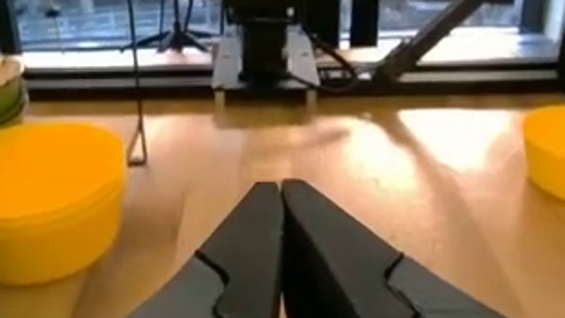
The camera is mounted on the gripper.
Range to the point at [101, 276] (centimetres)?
42.6 cm
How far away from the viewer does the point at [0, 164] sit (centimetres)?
38.2 cm
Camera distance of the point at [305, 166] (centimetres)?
56.8 cm
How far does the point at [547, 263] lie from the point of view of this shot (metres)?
0.449 m
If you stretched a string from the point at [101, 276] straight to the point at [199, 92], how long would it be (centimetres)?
32.4 cm
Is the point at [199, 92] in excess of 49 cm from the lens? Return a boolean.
true
